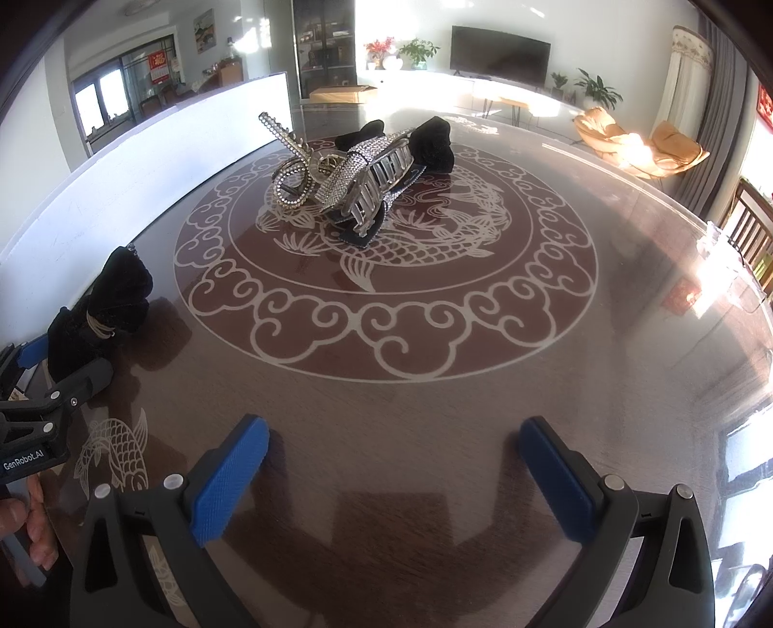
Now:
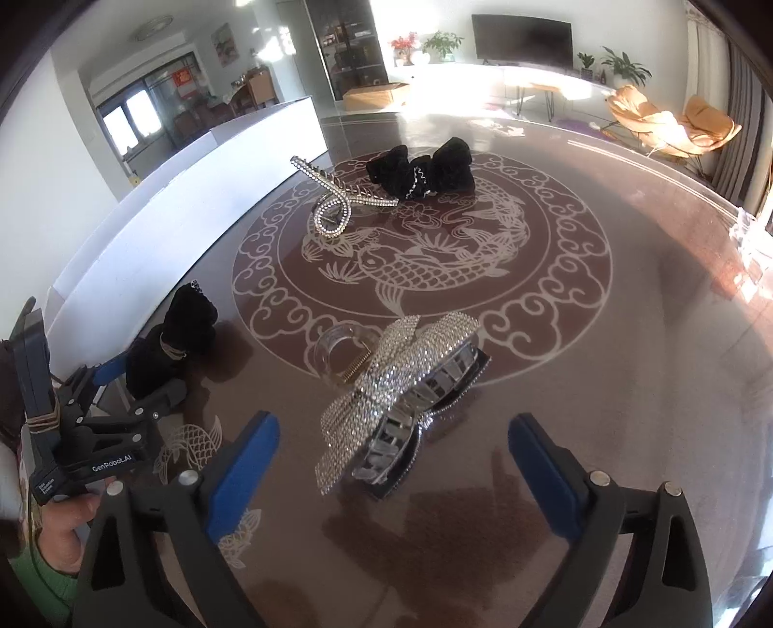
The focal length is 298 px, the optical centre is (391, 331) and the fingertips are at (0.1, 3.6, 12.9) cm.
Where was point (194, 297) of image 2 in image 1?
[129, 259]
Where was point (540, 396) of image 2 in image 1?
[541, 386]
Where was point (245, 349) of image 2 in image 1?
[182, 331]
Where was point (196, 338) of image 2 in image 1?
[126, 309]
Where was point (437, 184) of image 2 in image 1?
[421, 157]
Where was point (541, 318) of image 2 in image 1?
[532, 302]
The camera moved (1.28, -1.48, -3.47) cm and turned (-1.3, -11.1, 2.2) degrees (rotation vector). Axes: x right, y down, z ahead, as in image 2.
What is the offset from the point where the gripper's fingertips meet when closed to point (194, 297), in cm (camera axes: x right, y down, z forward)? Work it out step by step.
Same point in image 1: (129, 259)
Lens distortion: too large to triangulate
Depth by eye ≈ 18.5 cm
Right of the camera ≈ -14.6 cm
Down from the camera ≈ -2.5 cm
From the fingertips = (right, down, depth) − fingertips = (-14.6, -2.5, 18.5) − (0.1, 3.6, 12.9) = (-14.7, -6.1, 5.6) cm
Between the fingers? no
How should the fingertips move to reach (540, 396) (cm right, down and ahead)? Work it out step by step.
Same point in image 1: (541, 386)
Lens distortion: large, but it has little effect on this depth
Without the rotation = (541, 386) rotated by (1.3, 11.1, -2.2) degrees = (624, 378)
Shift in x = 624 − 540 = 84 px
Pixels from centre = 624 − 391 = 233 px
Depth = (focal length × move right − pixels from centre × move ahead) / shift = (298 × 1.28 − 233 × (-3.47)) / 84 = (381.44 − (-808.51)) / 84 = 1189.95 / 84 = 14.2 cm
Right of the camera ≈ 8.0 cm
Down from the camera ≈ 3.5 cm
From the fingertips = (right, down, depth) − fingertips = (8.0, 3.5, 14.2) − (0.1, 3.6, 12.9) = (7.9, -0.1, 1.3) cm
Between the fingers? no
